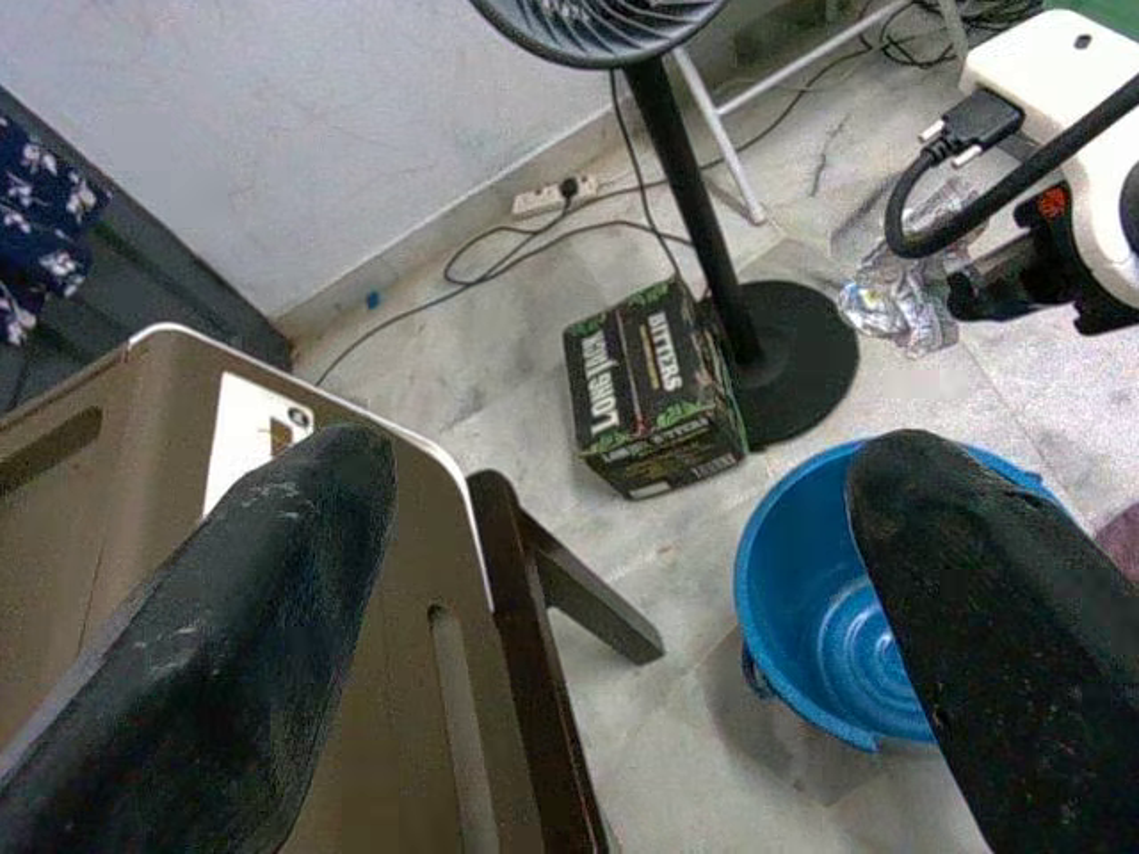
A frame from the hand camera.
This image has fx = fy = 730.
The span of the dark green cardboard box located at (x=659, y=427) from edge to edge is 201 millimeters.
